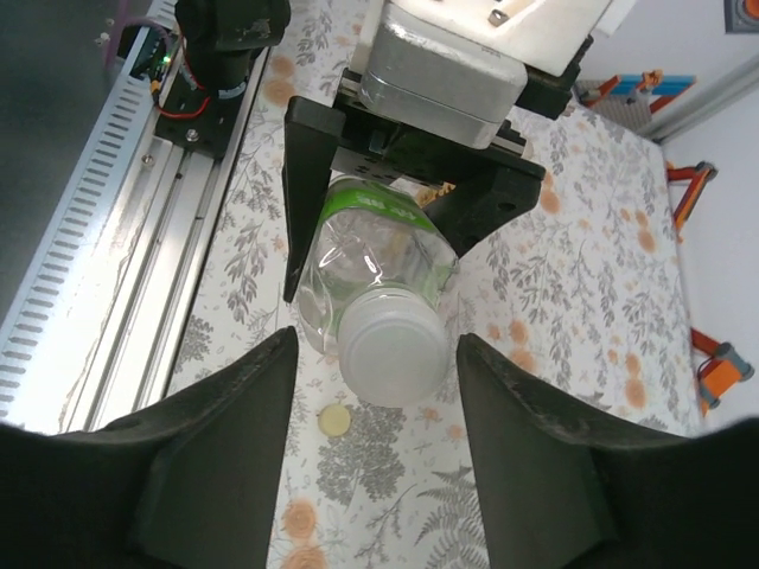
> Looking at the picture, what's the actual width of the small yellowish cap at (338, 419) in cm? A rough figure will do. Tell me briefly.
Roughly 3 centimetres.
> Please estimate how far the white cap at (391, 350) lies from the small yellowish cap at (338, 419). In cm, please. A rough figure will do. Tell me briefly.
About 34 centimetres, straight-line.
